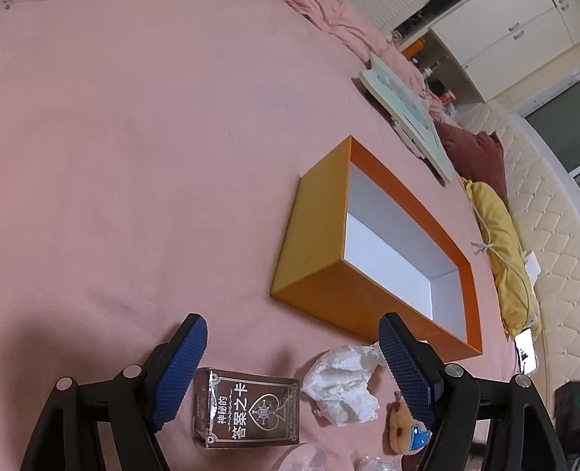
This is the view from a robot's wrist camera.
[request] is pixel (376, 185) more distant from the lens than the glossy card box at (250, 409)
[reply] yes
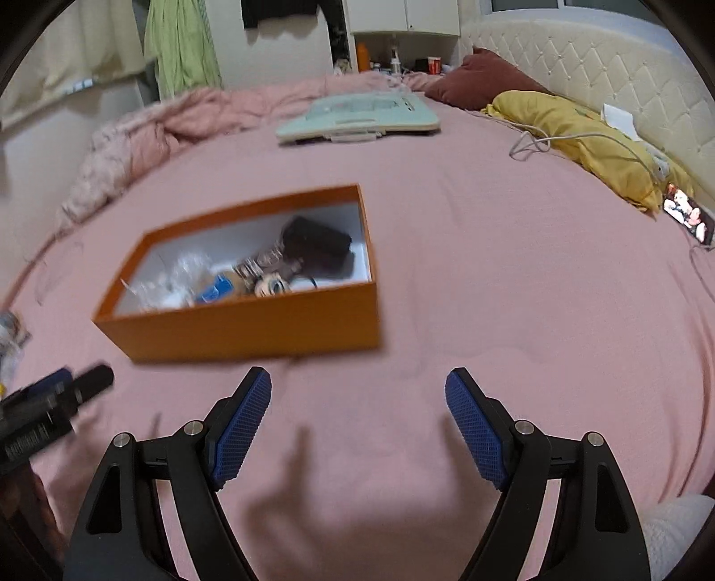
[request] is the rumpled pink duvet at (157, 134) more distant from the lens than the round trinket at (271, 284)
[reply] yes
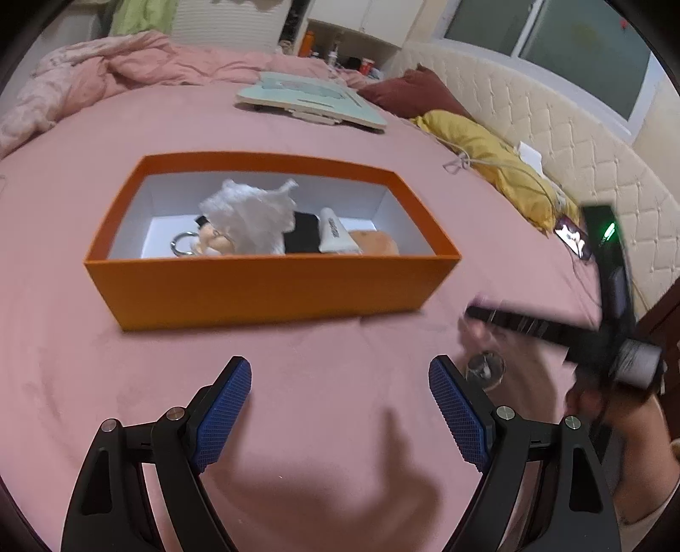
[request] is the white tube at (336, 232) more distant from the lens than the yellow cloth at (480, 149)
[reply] no
